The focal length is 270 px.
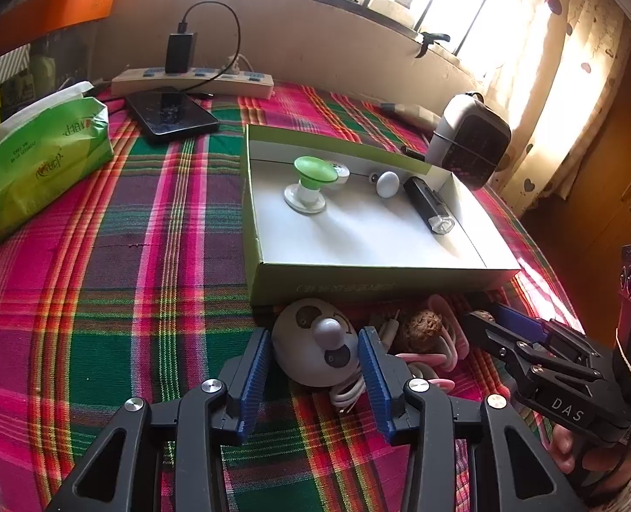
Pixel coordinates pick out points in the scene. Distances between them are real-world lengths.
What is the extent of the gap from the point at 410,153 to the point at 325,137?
0.655ft

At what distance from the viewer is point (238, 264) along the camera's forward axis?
0.151 metres

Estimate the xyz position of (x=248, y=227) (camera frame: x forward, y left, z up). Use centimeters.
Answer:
(14.0, 3.6, 1.6)

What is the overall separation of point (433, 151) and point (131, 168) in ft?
1.163

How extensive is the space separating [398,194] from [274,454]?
25.1 cm

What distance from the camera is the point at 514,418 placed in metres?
0.051

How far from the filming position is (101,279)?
11.4cm

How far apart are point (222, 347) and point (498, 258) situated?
0.843 feet

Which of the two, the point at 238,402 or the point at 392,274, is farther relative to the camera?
the point at 392,274

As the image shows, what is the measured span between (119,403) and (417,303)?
0.602ft

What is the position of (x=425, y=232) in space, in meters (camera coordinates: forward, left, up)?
(0.238, -0.104, 0.023)

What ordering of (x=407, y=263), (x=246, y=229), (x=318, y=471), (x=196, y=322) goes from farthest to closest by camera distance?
1. (x=407, y=263)
2. (x=246, y=229)
3. (x=196, y=322)
4. (x=318, y=471)

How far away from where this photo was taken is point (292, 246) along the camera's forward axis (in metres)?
0.171

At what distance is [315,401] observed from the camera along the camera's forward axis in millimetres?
115

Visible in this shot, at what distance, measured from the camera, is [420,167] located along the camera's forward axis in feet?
0.885

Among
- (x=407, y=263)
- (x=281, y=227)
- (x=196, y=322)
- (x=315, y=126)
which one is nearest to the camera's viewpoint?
(x=196, y=322)

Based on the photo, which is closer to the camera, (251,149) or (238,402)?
(238,402)

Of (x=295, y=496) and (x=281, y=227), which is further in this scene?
(x=281, y=227)

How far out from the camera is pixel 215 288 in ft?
0.448

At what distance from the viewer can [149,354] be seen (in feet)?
0.336

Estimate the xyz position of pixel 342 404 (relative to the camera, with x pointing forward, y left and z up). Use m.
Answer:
(0.110, -0.012, -0.069)

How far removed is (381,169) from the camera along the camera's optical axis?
0.860 ft
